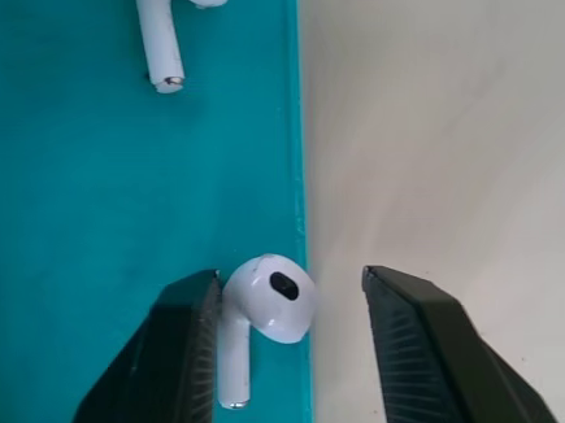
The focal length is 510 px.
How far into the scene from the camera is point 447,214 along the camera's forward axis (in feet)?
0.39

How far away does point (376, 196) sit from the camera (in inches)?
4.58

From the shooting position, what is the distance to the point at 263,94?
11.0 centimetres

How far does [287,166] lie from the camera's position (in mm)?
116

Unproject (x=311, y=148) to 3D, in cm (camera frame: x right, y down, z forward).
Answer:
(0.6, -1.4, 11.5)

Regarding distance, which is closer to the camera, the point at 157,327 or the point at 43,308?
the point at 157,327

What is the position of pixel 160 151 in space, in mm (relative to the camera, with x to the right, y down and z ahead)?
(-26, -13, 111)

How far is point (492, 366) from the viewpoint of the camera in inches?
2.60

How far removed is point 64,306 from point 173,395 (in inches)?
2.28

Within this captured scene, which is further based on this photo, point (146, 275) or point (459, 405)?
point (146, 275)

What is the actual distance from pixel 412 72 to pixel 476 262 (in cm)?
4.6

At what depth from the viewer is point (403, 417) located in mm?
77

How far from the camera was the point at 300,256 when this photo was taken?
115 mm

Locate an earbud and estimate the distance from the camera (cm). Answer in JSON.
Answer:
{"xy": [268, 300], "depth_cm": 9.2}

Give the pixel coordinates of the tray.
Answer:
(16, 257)

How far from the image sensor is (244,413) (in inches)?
4.07

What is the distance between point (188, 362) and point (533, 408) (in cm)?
4.4

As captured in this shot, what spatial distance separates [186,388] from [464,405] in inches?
1.33
